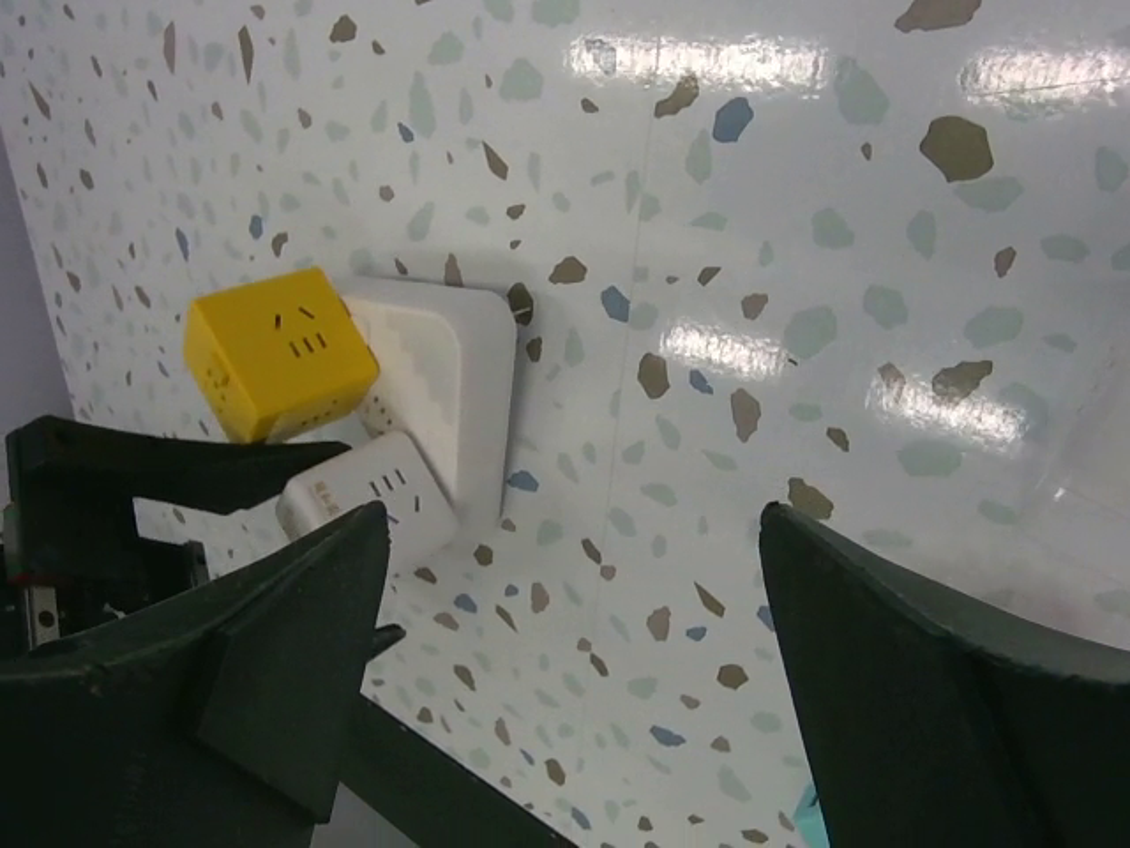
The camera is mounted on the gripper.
Q1. From the viewpoint of someone looking back toward the camera, is the white power strip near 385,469 on their left or right?
A1. Right.

Q2. A card covers exactly one half of the image, right or left. Which half must it be if the yellow cube near 279,361 is showing?
A2. Right.

Q3. If the white power strip were pushed directly toward the centre of the photo, which way would it move in the image, right or left?
A3. Right.

